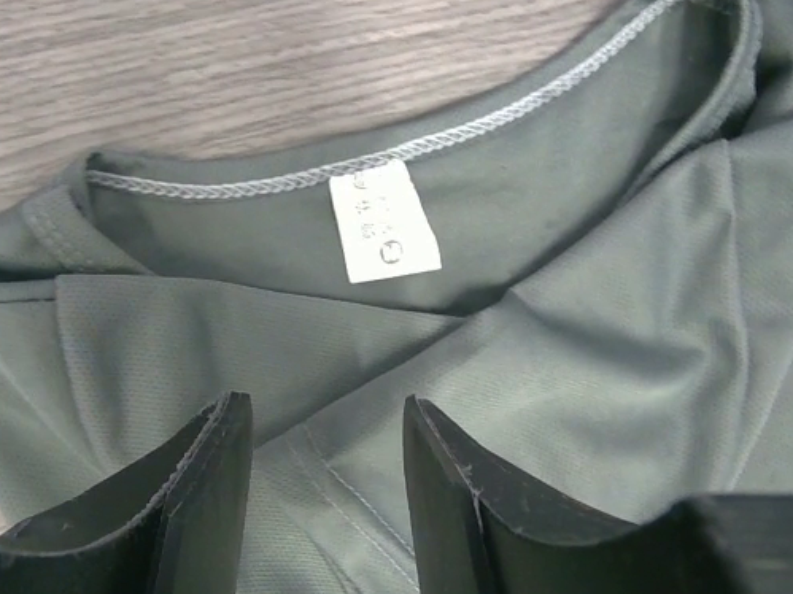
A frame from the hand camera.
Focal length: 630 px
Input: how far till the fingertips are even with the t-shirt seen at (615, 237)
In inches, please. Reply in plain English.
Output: For the fingertips to be even with the t-shirt seen at (615, 237), the arm must advance 2.0 in.
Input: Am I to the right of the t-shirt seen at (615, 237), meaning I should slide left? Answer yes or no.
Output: No
